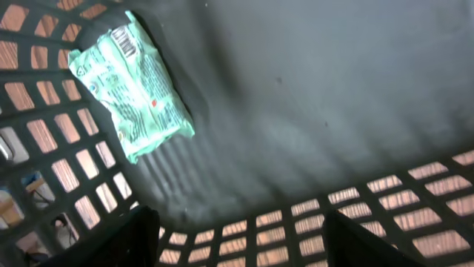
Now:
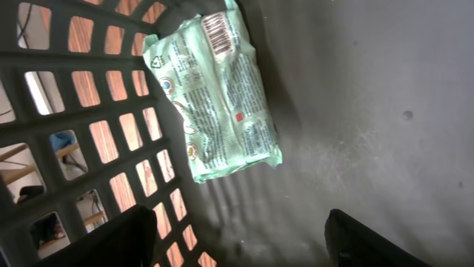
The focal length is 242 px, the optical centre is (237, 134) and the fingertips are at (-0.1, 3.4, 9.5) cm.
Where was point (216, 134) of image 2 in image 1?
[139, 119]
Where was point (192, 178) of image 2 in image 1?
[127, 160]
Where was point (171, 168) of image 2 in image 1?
[111, 156]
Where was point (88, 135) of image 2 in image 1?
[27, 132]
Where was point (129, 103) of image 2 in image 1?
[62, 106]
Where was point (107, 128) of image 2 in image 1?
[44, 126]
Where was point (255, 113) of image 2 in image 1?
[163, 98]
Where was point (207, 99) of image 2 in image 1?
[127, 93]
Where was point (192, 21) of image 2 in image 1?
[104, 35]
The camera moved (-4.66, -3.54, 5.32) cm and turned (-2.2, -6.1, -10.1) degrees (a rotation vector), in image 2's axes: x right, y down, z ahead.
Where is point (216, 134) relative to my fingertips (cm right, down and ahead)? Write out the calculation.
Match in image 1: (139, 119)
Lens distortion: small
Corrected for the turn = (139, 119) rotated by (2.2, 6.1, 10.1) degrees = (172, 96)
Disparity in x = 172 - 216 = -44 px
Pixels from centre = 172 - 237 = -65 px
Depth = (focal length · move right - pixels from centre · move ahead) / disparity = (242 · (-4.66) - (-65) · 5.32) / (-44) = (-1127.72 - (-345.8)) / (-44) = -781.92 / (-44) = 17.8 cm
Right of the camera = (x - centre x) · depth / focal length = (216 - 237) · 17.8 / 242 = -1.5 cm
Down from the camera = (y - centre y) · depth / focal length = (134 - 134) · 17.8 / 242 = 0.0 cm
Offset = (right, down, depth) - fingertips = (-1.5, 0.0, 17.8) - (-0.1, 3.4, 9.5) = (-1.4, -3.4, 8.3) cm
If I closed now, would that point be between the fingertips? no
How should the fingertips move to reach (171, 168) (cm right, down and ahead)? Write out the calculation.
Match in image 1: (111, 156)
Lens distortion: small
Corrected for the turn = (111, 156) rotated by (2.2, 6.1, 10.1) degrees = (141, 127)
Disparity in y = 127 - 168 = -41 px
Pixels from centre = 127 - 134 = -7 px
Depth = (focal length · move down - pixels from centre · move ahead) / disparity = (242 · (-3.54) - (-7) · 5.32) / (-41) = (-856.68 - (-37.24)) / (-41) = -819.44 / (-41) = 20.0 cm
Right of the camera = (x - centre x) · depth / focal length = (171 - 237) · 20.0 / 242 = -5.5 cm
Down from the camera = (y - centre y) · depth / focal length = (168 - 134) · 20.0 / 242 = 2.8 cm
Offset = (right, down, depth) - fingertips = (-5.5, 2.8, 20.0) - (-0.1, 3.4, 9.5) = (-5.4, -0.6, 10.5) cm
If I closed now, would that point be between the fingertips? no
